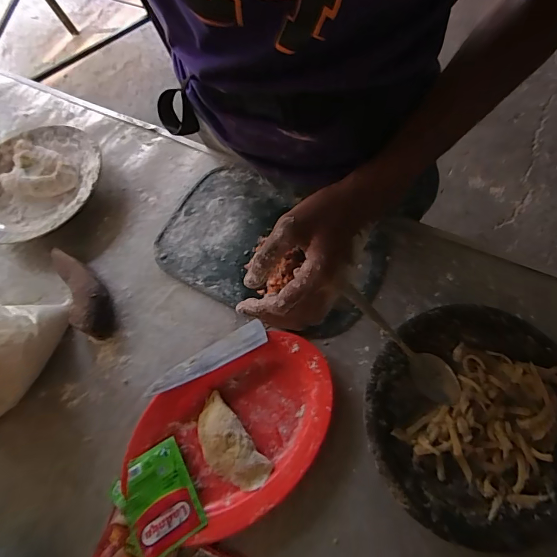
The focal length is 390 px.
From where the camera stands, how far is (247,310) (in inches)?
13.08

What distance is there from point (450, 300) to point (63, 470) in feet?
1.531

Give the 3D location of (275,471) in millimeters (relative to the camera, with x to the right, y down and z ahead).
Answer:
(1, 190, 417)

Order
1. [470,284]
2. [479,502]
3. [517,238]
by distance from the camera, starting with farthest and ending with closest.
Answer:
[517,238] → [470,284] → [479,502]

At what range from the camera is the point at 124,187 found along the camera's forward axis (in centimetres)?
62.6

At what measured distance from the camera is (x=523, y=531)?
0.320 meters

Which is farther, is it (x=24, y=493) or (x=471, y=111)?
(x=24, y=493)

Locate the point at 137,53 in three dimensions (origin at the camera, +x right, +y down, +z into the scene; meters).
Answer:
(-0.645, -1.057, 1.825)

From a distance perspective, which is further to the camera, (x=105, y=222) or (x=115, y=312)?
(x=105, y=222)

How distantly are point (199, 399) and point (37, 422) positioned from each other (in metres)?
0.191

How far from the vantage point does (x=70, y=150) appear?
0.637 m

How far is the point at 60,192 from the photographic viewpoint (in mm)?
619

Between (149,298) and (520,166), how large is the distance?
52.10 inches

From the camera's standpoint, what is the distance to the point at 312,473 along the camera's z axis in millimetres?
421

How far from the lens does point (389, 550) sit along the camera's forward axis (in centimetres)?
38.0

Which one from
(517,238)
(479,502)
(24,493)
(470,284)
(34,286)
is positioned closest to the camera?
(479,502)

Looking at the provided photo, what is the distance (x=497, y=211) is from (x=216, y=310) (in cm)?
110.6

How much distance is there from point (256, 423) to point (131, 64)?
190.8 cm

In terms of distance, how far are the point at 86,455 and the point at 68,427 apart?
4.1cm

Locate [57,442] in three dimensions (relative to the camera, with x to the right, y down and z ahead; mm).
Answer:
(-240, 178, 498)

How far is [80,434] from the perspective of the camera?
1.621 feet

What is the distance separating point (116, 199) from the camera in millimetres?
622

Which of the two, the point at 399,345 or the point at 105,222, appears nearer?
the point at 399,345
